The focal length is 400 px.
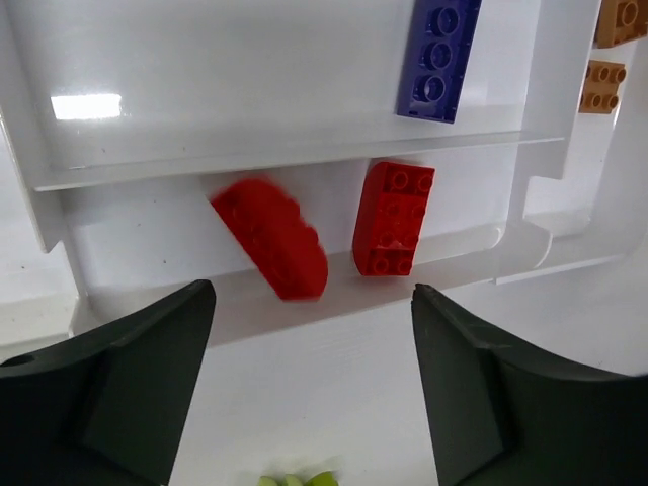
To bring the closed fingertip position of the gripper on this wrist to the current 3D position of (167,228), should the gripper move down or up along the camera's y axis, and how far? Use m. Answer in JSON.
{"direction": "up", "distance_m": 0.025}

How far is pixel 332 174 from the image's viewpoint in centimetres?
21.4

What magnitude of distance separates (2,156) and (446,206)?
22.6 cm

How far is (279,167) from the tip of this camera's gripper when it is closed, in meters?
0.08

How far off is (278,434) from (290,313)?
11.4 cm

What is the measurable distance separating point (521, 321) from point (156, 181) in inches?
11.65

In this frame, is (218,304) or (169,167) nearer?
(169,167)

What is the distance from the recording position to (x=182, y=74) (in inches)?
6.73

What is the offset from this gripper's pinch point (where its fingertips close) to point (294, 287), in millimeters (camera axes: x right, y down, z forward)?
(-8, 2, 39)

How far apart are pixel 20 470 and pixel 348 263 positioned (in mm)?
185

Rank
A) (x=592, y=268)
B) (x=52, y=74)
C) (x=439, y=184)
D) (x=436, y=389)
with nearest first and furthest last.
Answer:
(x=436, y=389) → (x=52, y=74) → (x=439, y=184) → (x=592, y=268)

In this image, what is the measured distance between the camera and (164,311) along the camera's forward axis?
108 millimetres

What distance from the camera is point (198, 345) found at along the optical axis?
0.436 ft

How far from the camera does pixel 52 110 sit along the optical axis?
15.8 cm

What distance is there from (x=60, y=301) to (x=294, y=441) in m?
0.18

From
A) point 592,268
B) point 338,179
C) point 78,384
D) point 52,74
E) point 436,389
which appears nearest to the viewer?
point 78,384

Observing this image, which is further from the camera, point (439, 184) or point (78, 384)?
point (439, 184)

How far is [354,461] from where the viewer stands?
12.26 inches

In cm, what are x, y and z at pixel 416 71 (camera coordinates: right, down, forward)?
(4.7, -8.9, 20.1)

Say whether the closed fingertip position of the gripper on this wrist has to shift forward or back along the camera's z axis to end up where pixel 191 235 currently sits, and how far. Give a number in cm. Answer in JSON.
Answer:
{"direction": "forward", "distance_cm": 4.8}

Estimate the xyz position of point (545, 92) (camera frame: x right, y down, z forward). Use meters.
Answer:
(0.130, -0.091, 0.231)

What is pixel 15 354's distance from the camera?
18.8 centimetres

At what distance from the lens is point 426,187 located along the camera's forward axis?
21.5cm

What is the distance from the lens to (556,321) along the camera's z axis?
0.35 meters

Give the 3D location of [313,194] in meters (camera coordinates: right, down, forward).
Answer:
(-0.006, -0.028, 0.214)

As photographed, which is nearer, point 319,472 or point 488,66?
point 488,66

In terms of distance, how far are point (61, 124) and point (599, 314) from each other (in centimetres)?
43.6
